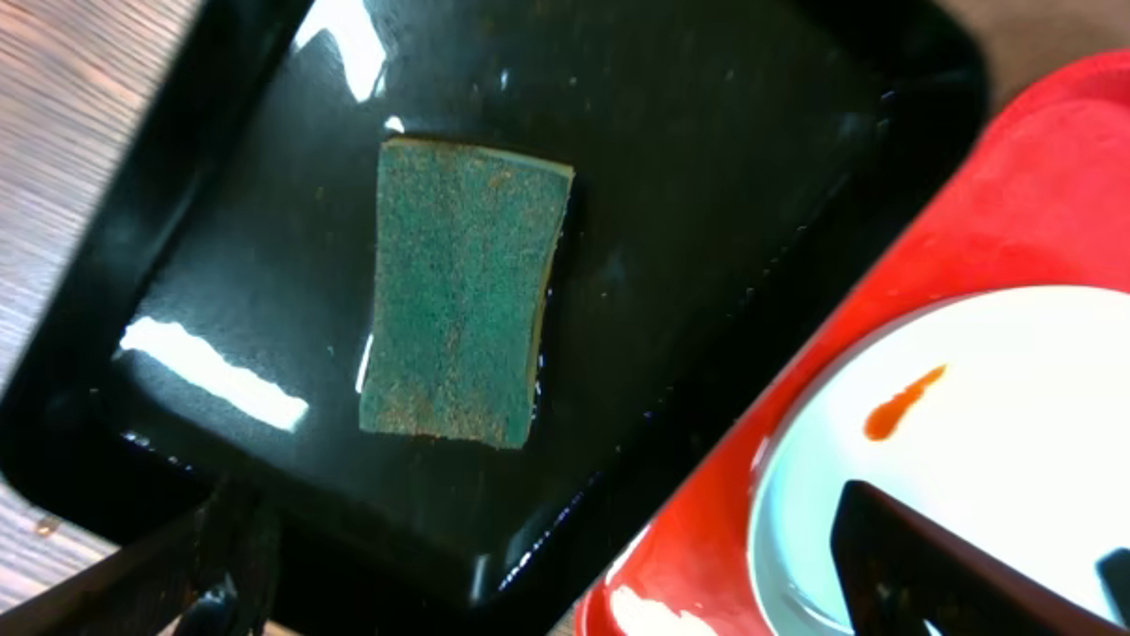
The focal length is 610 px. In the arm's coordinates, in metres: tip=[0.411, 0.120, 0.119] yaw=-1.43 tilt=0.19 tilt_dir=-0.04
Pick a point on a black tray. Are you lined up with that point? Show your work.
Black tray: pixel (751, 96)
Spot straight below the gripper: (543, 325)
Offset right in the picture ≈ 0.067 m
Offset up in the picture ≈ 0.069 m
Picture right, in the arm's axes = (cos(yaw), sin(yaw)) = (cos(-1.43), sin(-1.43)) = (0.140, -0.990)
Picture up, in the arm's axes = (-sin(yaw), cos(yaw)) = (0.990, 0.140)
Move = offset right × picture right + offset up × picture up = 0.067 × (0.140, -0.990) + 0.069 × (0.990, 0.140) = (0.078, -0.057) m
New position = tip + move = (0.411, 0.120) + (0.078, -0.057) = (0.489, 0.063) m
Distance to move = √(0.078² + (-0.057)²) = 0.097 m
Lined up (within 0.02 m)? 0.097 ≥ 0.02, so no
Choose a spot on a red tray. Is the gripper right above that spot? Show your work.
Red tray: pixel (1037, 217)
Spot straight below the gripper: (543, 325)
Offset right in the picture ≈ 0.176 m
Offset up in the picture ≈ 0.031 m
Picture right, in the arm's axes = (cos(yaw), sin(yaw)) = (cos(-1.43), sin(-1.43)) = (0.140, -0.990)
Picture up, in the arm's axes = (-sin(yaw), cos(yaw)) = (0.990, 0.140)
Move = offset right × picture right + offset up × picture up = 0.176 × (0.140, -0.990) + 0.031 × (0.990, 0.140) = (0.055, -0.170) m
New position = tip + move = (0.411, 0.120) + (0.055, -0.170) = (0.466, -0.050) m
Distance to move = √(0.055² + (-0.170)²) = 0.179 m
Lined up (within 0.02 m)? 0.179 ≥ 0.02, so no
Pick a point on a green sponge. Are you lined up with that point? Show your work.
Green sponge: pixel (468, 199)
Spot straight below the gripper: (543, 325)
Offset right in the picture ≈ -0.022 m
Offset up in the picture ≈ 0.038 m
Picture right, in the arm's axes = (cos(yaw), sin(yaw)) = (cos(-1.43), sin(-1.43)) = (0.140, -0.990)
Picture up, in the arm's axes = (-sin(yaw), cos(yaw)) = (0.990, 0.140)
Move = offset right × picture right + offset up × picture up = -0.022 × (0.140, -0.990) + 0.038 × (0.990, 0.140) = (0.035, 0.027) m
New position = tip + move = (0.411, 0.120) + (0.035, 0.027) = (0.446, 0.147) m
Distance to move = √(0.035² + 0.027²) = 0.044 m
Lined up (within 0.02 m)? 0.044 ≥ 0.02, so no
